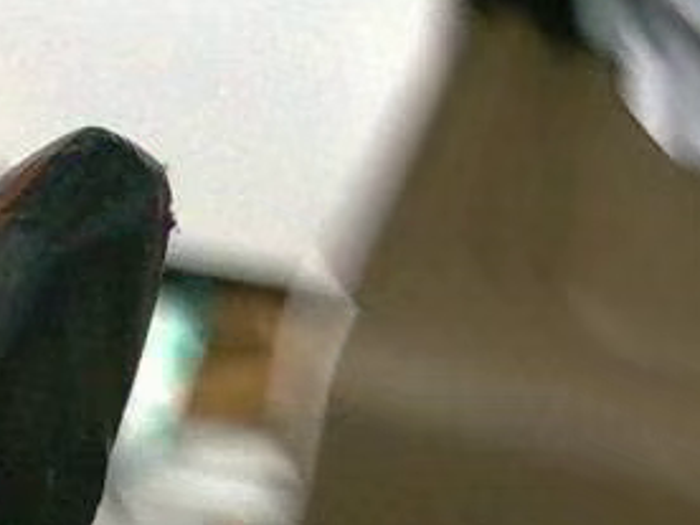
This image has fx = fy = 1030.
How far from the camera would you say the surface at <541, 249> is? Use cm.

28.9cm

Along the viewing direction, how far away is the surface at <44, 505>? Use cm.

7.6cm

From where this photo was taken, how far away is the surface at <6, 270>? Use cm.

7.1cm

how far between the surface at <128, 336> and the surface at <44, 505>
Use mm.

19mm

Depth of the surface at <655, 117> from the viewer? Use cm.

36.7cm

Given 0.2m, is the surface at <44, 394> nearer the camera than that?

Yes

